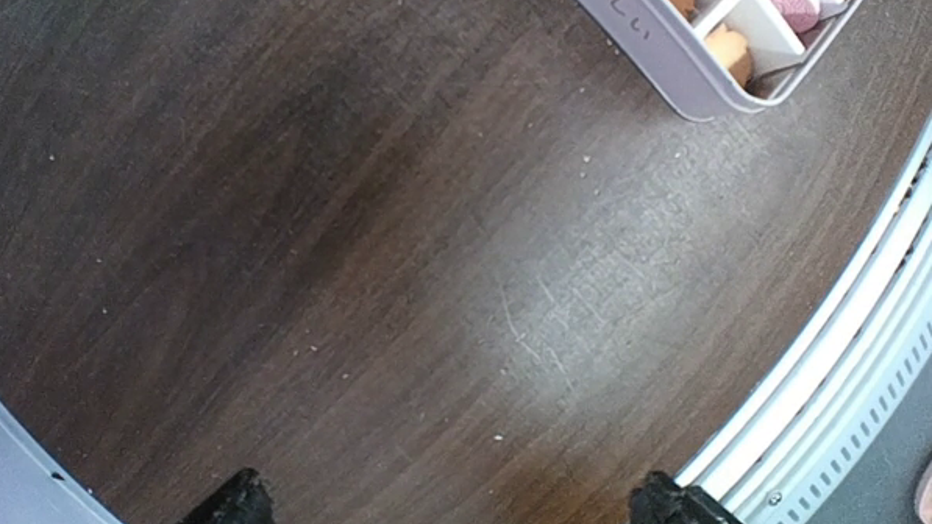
Assuming grippers parked at each side edge of the image and the closer one picks things up, will the left gripper pick up the pink cookie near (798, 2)? Answer: No.
Where should a text box go to avoid covering the pink cookie, left or right? Answer: Left.
